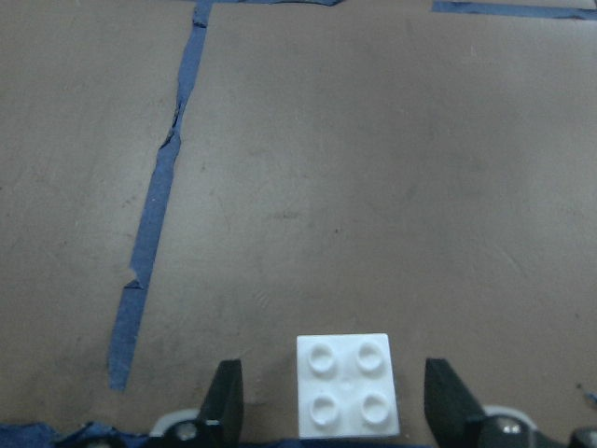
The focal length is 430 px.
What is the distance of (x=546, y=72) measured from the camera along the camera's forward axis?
23.5 cm

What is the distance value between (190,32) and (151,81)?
1.62 inches

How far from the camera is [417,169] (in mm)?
205

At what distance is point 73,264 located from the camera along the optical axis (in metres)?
0.181

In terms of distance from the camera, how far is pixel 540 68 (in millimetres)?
236

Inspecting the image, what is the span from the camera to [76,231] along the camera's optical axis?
0.188 meters

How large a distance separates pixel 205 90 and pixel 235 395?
6.08 inches

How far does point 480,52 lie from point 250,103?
13.2 centimetres

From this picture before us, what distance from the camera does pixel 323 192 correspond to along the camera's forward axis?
7.83 inches

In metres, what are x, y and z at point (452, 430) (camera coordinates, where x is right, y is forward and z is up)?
(0.044, 0.125, -0.060)

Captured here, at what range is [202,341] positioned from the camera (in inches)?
6.61

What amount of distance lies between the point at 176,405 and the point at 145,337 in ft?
0.095

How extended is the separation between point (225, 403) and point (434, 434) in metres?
0.071

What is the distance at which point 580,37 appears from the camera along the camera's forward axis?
24.8 centimetres

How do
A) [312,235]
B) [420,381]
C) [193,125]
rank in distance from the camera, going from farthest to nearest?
[193,125]
[312,235]
[420,381]

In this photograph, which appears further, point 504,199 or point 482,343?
point 504,199

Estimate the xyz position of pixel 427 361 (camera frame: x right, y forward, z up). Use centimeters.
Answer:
(4.4, 15.1, -4.8)

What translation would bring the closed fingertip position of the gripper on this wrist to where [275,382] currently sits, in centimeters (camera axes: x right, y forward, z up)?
(-2.1, 0.2, -0.1)

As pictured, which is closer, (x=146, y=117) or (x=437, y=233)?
(x=437, y=233)

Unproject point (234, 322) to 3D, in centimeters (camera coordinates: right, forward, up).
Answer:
(-2.6, 17.1, -3.9)

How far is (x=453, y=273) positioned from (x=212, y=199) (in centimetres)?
11.0

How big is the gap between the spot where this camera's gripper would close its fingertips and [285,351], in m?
0.020

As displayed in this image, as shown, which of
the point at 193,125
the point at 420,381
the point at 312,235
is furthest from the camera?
the point at 193,125

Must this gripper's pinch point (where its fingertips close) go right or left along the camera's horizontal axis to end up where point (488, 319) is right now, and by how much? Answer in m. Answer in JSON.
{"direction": "right", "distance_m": 0.063}

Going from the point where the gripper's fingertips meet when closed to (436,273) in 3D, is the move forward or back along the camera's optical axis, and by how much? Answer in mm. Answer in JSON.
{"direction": "forward", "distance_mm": 22}

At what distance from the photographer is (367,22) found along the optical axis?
0.250m

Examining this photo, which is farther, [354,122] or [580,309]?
[354,122]
